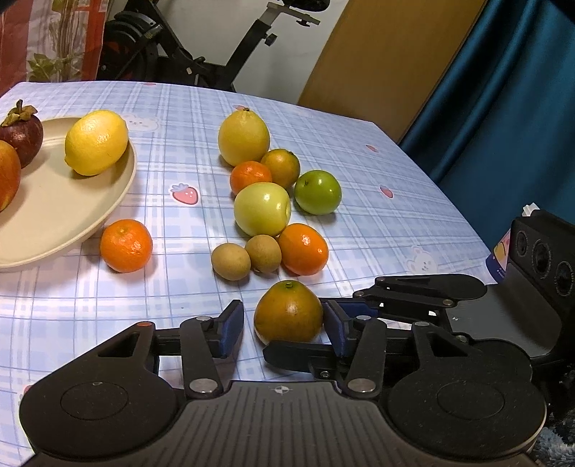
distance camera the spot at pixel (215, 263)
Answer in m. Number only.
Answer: 0.175
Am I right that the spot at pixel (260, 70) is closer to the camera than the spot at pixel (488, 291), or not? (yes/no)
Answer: No.
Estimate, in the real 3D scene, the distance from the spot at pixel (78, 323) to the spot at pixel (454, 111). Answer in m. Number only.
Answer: 0.842
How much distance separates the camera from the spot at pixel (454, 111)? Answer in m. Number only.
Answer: 0.556
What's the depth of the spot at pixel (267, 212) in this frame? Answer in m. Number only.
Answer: 0.197
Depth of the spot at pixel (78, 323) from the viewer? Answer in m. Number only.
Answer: 0.122
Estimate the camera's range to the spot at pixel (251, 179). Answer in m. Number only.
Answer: 0.224
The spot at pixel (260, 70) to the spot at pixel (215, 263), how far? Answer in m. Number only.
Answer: 1.264
